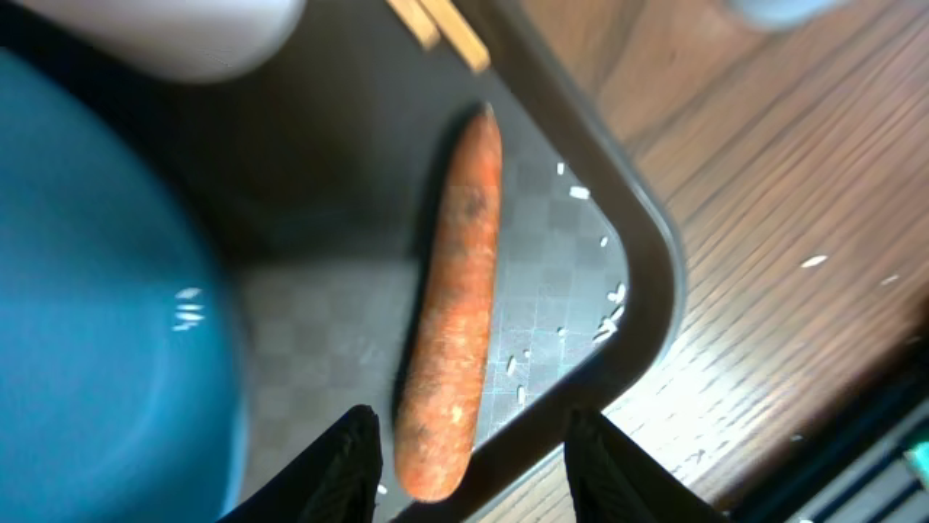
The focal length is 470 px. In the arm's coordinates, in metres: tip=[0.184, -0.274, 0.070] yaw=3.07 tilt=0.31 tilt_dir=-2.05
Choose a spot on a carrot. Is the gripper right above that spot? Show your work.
Carrot: pixel (440, 401)
Where the gripper would land: (443, 339)
Gap right in the image ~ -0.001 m
Gap up in the image ~ -0.020 m
Image right, in the arm's axes = (cos(yaw), sin(yaw)) = (cos(3.07), sin(3.07)) = (-0.997, 0.072)
Image up, in the arm's axes = (-sin(yaw), cos(yaw)) = (-0.072, -0.997)
Move = gap right * image right + gap up * image up = -0.001 * (-0.997, 0.072) + (-0.020) * (-0.072, -0.997) = (0.002, 0.020) m
New position = tip + move = (0.184, -0.274) + (0.002, 0.020) = (0.186, -0.254) m
Length of the move = sqrt(0.002**2 + 0.020**2) = 0.02010 m
Lined up (within 0.02 m)? 0.02010 >= 0.02, so no
